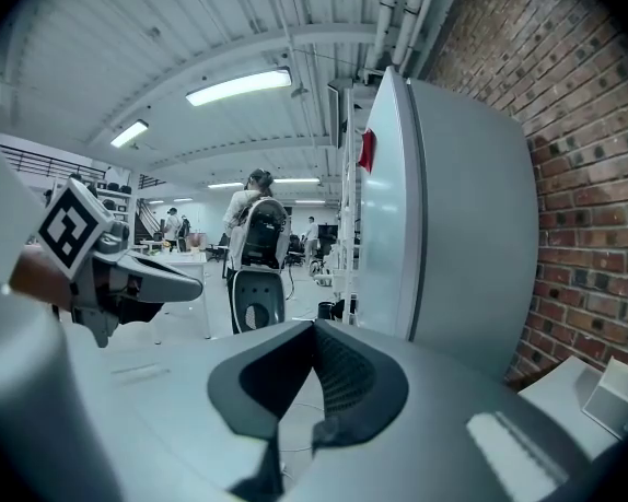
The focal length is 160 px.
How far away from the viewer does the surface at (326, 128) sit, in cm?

Estimated at 237 cm.

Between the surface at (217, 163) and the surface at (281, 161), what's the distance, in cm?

approx 169 cm

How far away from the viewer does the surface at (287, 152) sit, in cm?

It's roughly 323 cm from the lens.

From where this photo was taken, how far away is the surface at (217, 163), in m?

About 3.53 m.

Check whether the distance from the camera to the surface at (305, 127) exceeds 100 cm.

yes

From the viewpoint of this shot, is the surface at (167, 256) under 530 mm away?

no

